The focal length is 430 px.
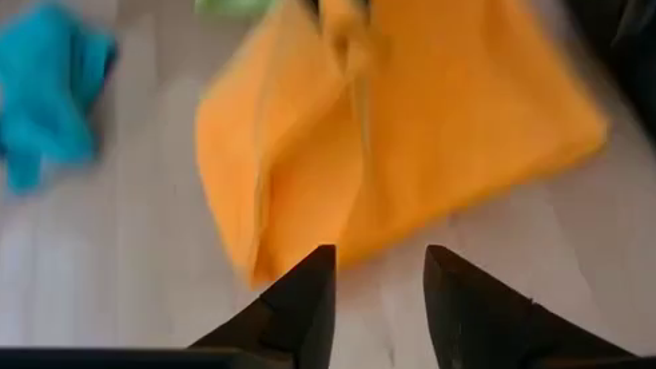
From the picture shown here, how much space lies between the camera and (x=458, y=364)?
0.286ft

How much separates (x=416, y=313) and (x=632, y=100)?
0.481 feet

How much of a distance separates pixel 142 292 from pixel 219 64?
0.586ft

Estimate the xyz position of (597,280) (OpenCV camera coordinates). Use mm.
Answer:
(118, 42, 183)

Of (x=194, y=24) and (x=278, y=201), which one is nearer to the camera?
(x=278, y=201)

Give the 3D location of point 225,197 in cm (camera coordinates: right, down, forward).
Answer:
(-6.0, 0.8, 25.5)

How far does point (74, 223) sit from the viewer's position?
36.0 cm

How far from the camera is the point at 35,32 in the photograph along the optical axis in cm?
39.1

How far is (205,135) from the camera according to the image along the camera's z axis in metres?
0.275

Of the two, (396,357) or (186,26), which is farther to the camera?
(186,26)

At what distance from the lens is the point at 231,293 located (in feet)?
0.872

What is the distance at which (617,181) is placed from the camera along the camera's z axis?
193mm

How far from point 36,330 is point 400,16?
0.353 m

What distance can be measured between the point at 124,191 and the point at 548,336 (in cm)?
34.3

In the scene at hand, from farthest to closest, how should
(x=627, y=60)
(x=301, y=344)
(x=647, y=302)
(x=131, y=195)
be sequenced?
1. (x=131, y=195)
2. (x=627, y=60)
3. (x=647, y=302)
4. (x=301, y=344)

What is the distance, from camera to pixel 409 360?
20.7 cm

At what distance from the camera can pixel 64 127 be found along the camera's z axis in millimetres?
362

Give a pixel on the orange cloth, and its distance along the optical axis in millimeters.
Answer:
(378, 123), 248 millimeters
